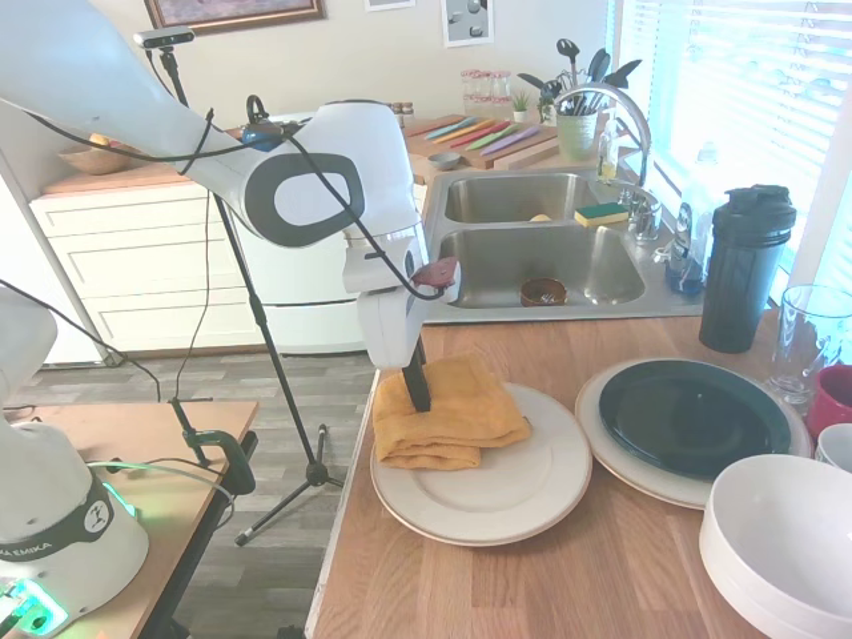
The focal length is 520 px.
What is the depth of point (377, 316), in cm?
50.0
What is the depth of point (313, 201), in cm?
47.7
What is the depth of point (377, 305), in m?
0.500
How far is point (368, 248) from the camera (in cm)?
53.1
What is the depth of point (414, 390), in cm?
62.0
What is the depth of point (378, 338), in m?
0.504
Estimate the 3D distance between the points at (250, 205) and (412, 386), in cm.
27.3
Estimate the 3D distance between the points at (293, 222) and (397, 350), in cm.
15.4
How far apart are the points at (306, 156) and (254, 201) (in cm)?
6.3
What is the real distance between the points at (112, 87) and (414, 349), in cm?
37.1
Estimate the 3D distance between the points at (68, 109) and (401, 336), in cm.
33.3
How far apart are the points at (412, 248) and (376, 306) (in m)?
0.074
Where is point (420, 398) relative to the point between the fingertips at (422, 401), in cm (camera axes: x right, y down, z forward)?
-0.3, -0.5, -1.1
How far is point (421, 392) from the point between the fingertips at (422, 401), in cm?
2.2
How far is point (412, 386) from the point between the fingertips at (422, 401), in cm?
3.1
